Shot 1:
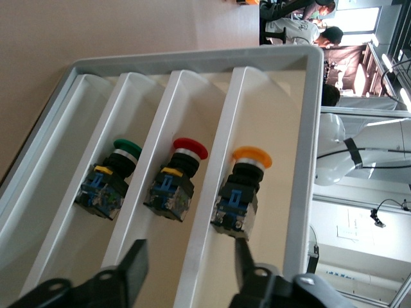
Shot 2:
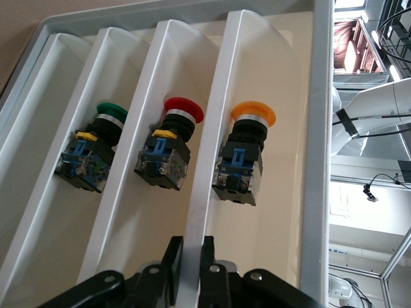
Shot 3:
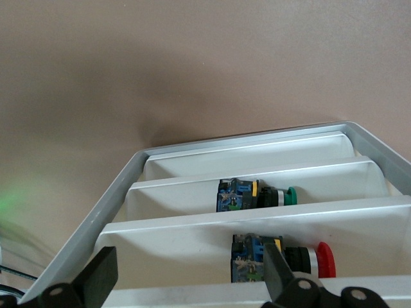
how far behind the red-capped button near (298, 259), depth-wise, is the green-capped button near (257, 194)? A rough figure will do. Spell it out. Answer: five centimetres
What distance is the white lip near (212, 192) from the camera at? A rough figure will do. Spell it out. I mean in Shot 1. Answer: nineteen centimetres
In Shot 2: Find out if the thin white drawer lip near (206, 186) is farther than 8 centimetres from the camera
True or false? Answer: true
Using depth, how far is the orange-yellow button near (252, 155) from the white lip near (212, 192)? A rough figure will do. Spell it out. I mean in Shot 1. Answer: six centimetres
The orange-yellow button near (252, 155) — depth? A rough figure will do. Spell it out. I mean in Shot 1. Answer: twenty-three centimetres
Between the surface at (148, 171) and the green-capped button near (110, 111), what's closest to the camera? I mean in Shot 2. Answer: the surface at (148, 171)
